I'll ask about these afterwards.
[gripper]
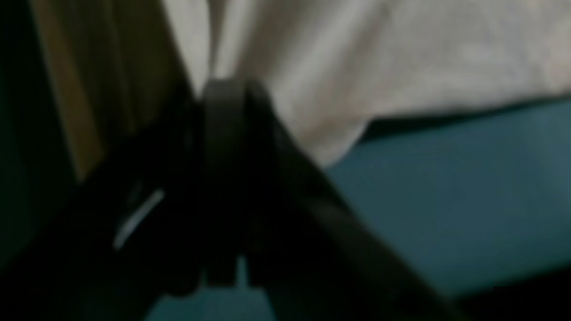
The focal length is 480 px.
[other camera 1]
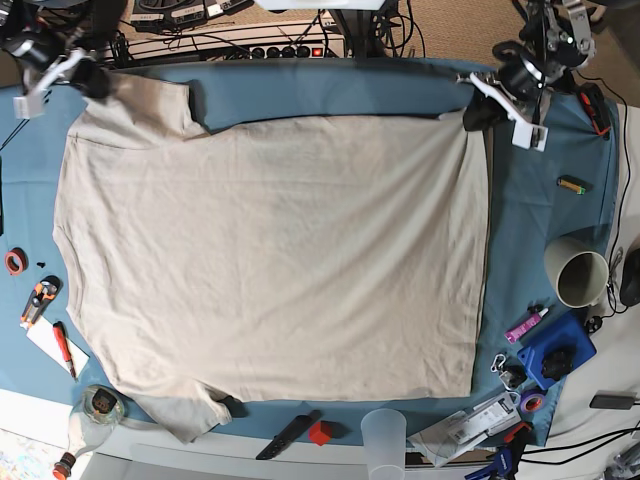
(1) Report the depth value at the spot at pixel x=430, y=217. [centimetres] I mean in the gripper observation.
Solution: 17
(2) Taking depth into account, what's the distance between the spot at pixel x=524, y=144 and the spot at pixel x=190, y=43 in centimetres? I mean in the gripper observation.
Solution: 14
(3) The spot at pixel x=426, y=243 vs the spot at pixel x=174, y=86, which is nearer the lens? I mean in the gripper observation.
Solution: spot at pixel x=174, y=86
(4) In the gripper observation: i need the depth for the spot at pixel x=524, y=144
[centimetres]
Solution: 19
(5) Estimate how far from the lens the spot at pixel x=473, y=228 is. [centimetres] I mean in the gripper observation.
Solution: 18
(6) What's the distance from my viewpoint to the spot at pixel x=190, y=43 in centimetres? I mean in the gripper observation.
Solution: 12
